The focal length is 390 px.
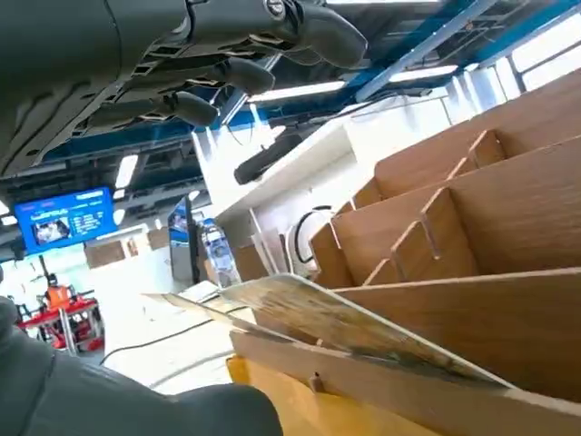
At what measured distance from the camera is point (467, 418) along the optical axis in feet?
0.28

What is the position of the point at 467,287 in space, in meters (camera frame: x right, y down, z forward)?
(0.050, 0.020, 0.113)

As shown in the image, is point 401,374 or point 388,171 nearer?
point 401,374

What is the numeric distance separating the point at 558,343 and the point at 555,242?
0.228ft

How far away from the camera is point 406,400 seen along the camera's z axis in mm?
103

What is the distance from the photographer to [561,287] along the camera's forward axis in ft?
0.30

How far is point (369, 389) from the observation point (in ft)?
0.38

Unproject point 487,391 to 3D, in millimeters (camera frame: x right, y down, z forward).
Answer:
(40, 35, 81)

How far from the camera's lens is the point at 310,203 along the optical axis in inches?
37.96

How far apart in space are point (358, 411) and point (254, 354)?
84 millimetres

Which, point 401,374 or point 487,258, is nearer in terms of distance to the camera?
point 401,374

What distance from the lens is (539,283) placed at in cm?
9.6

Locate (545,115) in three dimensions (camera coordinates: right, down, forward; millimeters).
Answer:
(118, -47, 188)

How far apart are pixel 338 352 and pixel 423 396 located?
1.48 inches

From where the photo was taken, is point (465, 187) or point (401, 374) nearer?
point (401, 374)

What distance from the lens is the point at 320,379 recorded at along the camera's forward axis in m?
0.14

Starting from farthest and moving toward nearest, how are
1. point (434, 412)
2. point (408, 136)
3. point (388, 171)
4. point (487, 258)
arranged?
point (408, 136) > point (388, 171) > point (487, 258) > point (434, 412)

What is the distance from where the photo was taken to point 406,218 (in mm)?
212

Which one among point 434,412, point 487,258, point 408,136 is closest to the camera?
point 434,412

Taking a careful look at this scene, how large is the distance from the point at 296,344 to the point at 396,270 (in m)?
0.05

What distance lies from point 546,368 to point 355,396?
54mm

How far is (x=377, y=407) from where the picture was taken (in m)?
0.12

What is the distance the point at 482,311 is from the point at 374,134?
460 mm
